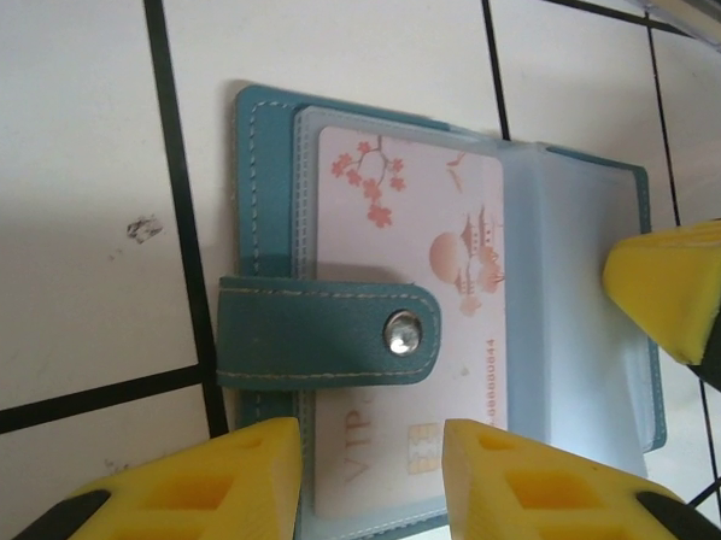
which one closer to camera, the spot at column 209, row 339 or the spot at column 704, row 145? -> the spot at column 209, row 339
The spot at column 44, row 145 from the spot at column 461, row 286, distance? No need to be exact. -> 4 inches
Straight-line distance, the spot at column 175, row 130 to the spot at column 704, row 145? No need to be exact. -> 9 inches
From the camera's point of view, is the spot at column 205, row 298 more than 9.3 inches away? True or false? -> false
Depth to the spot at column 175, row 130, please. No need to be exact. -> 4 inches
So is the spot at column 461, row 286 further from the camera than 2 inches, would you say? True or false? -> true
